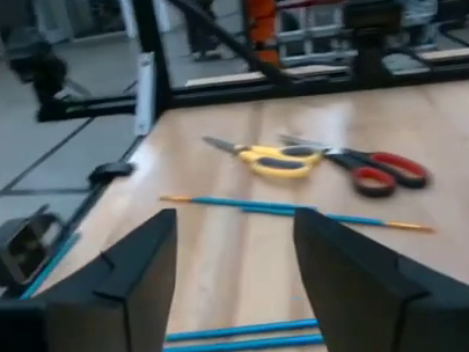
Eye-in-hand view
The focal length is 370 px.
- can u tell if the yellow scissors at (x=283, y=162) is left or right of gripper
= right
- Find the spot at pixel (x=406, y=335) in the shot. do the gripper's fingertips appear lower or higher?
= higher
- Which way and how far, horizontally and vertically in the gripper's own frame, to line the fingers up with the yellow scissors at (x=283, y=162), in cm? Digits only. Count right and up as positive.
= [8.5, -10.0]
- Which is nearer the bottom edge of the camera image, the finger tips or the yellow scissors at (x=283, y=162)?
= the finger tips
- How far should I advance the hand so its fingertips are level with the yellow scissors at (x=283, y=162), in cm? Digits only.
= 30.5
